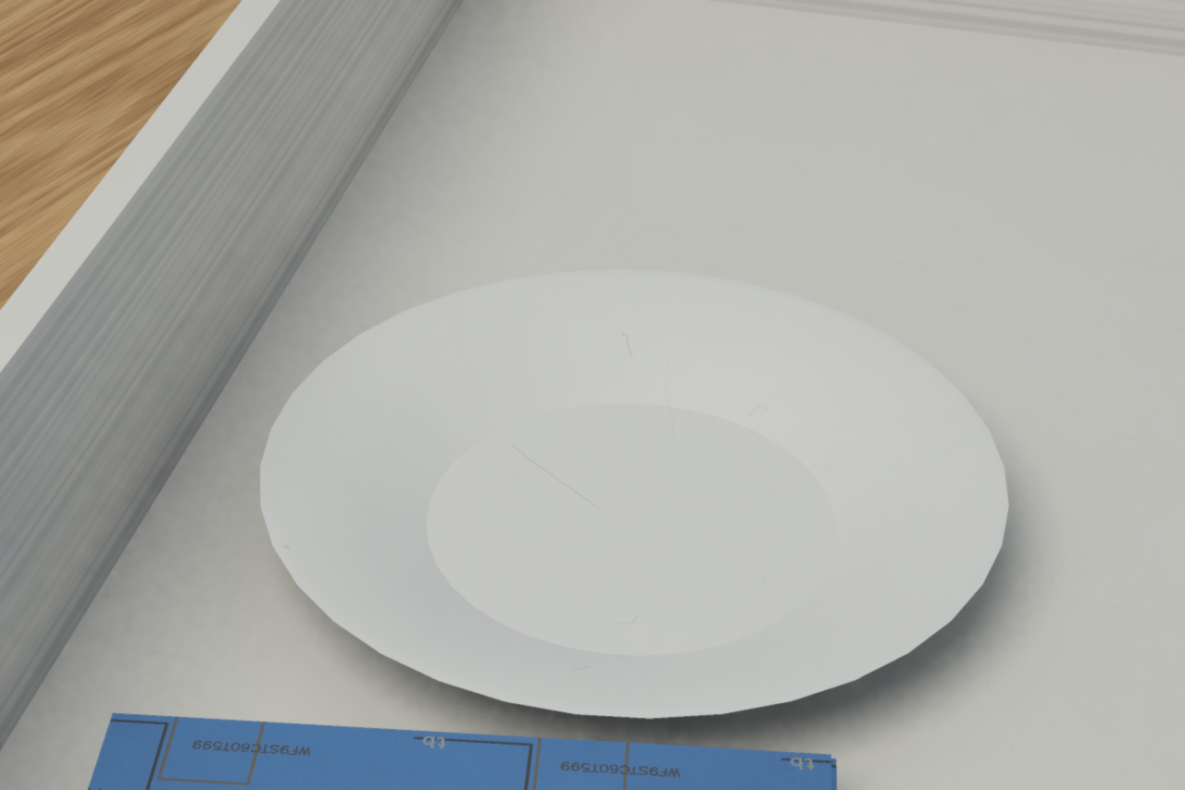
Operator: does point <271, 298> sit closer to the lens than point <71, 289> does
Robot: No
Operator: distance camera point <193, 324>
A rough figure will do.
Robot: 545 millimeters
Operator: distance from camera to the plate at <633, 493>? A rough figure will do.
Robot: 536 millimeters
Operator: Could you work out the distance between point <555, 364> and the plate at <633, 493>? A rough figure will do.
Robot: 44 millimeters
